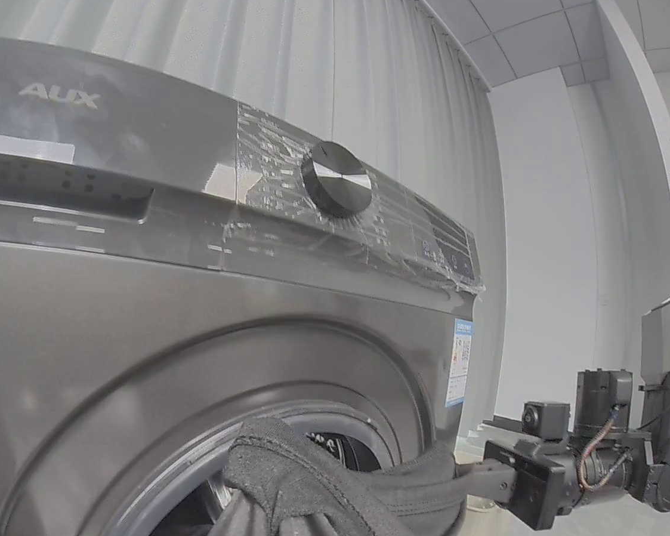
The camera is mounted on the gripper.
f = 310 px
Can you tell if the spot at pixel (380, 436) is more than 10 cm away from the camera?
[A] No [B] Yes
B
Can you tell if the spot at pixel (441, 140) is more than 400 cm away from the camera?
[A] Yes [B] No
B
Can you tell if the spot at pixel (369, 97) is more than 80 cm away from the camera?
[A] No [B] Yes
B
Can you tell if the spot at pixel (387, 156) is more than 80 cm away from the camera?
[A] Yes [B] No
A
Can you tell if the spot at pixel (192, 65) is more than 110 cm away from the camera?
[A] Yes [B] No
B
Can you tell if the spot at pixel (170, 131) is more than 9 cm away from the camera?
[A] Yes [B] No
A
